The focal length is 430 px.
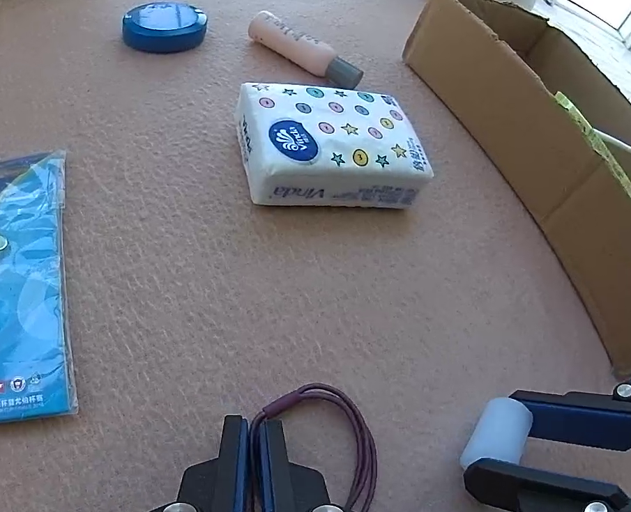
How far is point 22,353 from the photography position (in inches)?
4.25

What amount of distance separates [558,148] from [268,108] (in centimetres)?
15.2

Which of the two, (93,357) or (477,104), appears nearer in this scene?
(93,357)

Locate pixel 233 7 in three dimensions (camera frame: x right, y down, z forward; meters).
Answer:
(-0.051, -0.179, 0.265)

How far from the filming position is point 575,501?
0.093 metres

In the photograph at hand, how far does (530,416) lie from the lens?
13.6 cm

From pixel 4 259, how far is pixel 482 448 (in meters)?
0.178

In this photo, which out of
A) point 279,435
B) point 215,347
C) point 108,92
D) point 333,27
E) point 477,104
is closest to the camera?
point 279,435

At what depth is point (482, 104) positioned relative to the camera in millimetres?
235

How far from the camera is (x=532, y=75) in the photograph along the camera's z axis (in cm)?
19.6

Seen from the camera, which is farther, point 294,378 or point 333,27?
point 333,27

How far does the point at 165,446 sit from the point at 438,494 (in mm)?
95

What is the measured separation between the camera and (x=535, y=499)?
3.96 inches

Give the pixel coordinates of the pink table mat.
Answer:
[146, 273]

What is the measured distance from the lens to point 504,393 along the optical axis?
0.528ft

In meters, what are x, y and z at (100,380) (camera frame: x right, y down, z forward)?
(-0.067, 0.038, 0.117)

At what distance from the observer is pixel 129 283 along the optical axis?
13.7cm

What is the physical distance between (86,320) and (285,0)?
28.1 centimetres
